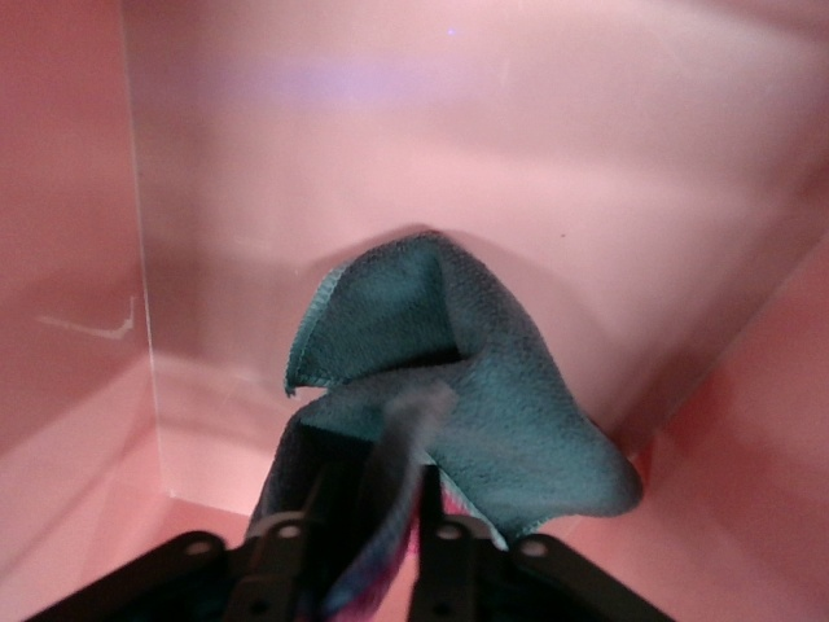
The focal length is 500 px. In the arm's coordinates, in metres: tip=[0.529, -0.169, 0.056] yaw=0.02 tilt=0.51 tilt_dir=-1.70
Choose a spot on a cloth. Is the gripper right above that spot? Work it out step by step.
Cloth: pixel (491, 390)
Where the gripper would land: (401, 378)
Error right in the image ≈ 0.033 m
Error up in the image ≈ 0.033 m, ignoring height (the point only appears below the landing spot because of the viewpoint)
Image right, in the arm's axes = (cos(yaw), sin(yaw)) = (cos(0.02), sin(0.02)) = (1.000, 0.020)
Image up, in the arm's axes = (-sin(yaw), cos(yaw)) = (-0.020, 1.000)
Move = error right * image right + error up * image up = 0.033 * (1.000, 0.020) + 0.033 * (-0.020, 1.000) = (0.032, 0.034) m
Target = tip + move = (0.529, -0.169) + (0.032, 0.034) = (0.561, -0.135) m
Length of the move = sqrt(0.032^2 + 0.034^2) = 0.047 m
Lined up (within 0.02 m)? 0.047 >= 0.02, so no
